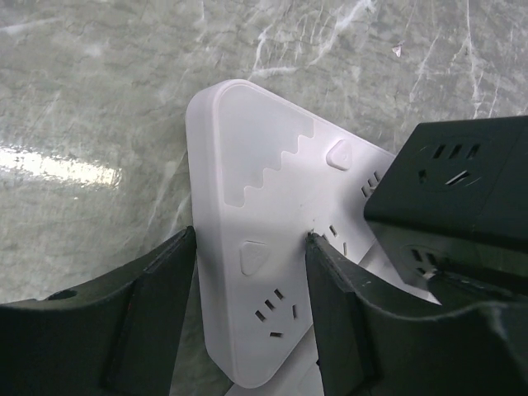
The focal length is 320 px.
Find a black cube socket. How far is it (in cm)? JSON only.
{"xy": [448, 206], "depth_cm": 11.3}
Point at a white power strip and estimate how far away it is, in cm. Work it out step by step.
Position in the image: (277, 173)
Edges: (203, 325), (311, 114)
Apparent size = sqrt((311 - 203)**2 + (325 - 114)**2) = 237 px
Actual size ~ 10.9 cm
Distance from the camera = focal length * actual size / apparent size = 320 * 10.9 / 237 = 14.7 cm
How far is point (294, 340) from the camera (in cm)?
15.4
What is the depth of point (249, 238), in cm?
13.7
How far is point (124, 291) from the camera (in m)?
0.079
